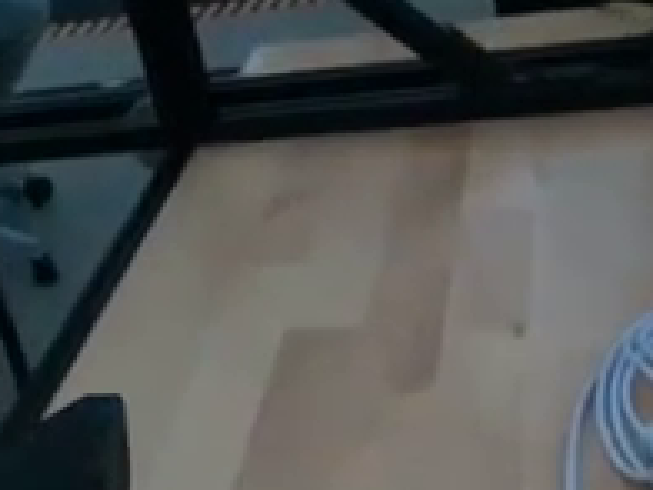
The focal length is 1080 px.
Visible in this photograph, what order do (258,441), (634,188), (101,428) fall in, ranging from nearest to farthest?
(101,428)
(258,441)
(634,188)

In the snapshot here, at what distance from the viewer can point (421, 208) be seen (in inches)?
25.84

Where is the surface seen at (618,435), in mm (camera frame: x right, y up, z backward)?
(123, -80, -463)

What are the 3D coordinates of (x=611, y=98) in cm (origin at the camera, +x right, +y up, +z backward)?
(18.6, 9.6, -71.6)

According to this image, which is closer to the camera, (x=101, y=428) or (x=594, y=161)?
(x=101, y=428)

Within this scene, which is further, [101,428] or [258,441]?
[258,441]

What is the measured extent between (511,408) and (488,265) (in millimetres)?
116

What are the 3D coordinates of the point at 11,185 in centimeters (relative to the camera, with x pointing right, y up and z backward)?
(-23.5, 4.5, -80.4)

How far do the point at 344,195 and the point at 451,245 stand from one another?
95mm

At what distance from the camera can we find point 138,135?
0.78 meters

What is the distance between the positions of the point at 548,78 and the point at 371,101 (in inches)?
4.68

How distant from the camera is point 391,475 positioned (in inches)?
18.76

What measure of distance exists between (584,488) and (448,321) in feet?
0.44

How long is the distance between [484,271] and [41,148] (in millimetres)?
380

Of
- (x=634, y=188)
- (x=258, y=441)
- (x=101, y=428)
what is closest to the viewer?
(x=101, y=428)

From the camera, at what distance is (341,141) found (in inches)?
29.38

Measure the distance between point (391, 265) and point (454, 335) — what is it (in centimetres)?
7.6

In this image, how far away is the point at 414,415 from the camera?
507mm

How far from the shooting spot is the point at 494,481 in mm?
462

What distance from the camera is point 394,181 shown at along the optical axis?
2.261ft

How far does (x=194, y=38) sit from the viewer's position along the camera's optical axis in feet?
2.47

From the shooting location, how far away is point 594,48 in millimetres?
751
